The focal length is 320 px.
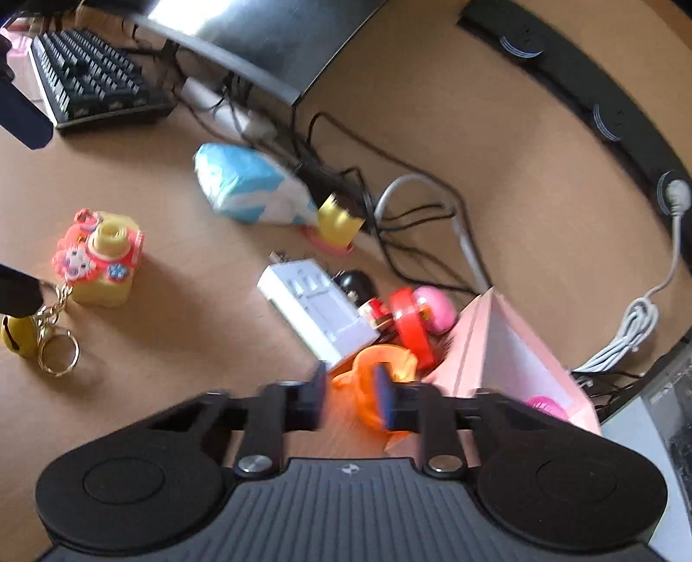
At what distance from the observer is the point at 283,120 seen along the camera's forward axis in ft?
1.388

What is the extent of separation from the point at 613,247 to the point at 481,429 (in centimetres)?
41.3

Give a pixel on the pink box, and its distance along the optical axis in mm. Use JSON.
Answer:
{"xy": [497, 345], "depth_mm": 299}

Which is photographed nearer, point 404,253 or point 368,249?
point 368,249

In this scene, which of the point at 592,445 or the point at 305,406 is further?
the point at 305,406

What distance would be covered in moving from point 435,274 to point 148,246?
1.130 feet

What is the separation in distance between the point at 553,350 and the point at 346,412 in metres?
0.362

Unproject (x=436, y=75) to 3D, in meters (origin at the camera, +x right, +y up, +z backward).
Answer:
(0.117, 0.282, -0.337)

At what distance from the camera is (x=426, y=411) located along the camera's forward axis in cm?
8.1

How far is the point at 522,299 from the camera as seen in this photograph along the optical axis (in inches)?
15.14

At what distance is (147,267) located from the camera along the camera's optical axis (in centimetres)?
15.7

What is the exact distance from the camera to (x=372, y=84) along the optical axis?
0.370 metres

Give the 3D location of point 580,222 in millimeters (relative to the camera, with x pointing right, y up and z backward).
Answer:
(300, 89, -325)

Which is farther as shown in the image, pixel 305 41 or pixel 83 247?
pixel 305 41

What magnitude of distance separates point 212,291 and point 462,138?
34.7 centimetres

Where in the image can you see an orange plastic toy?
(366, 386)

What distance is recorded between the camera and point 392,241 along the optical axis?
0.416m

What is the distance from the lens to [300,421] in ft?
0.291

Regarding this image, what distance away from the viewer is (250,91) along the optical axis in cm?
39.4
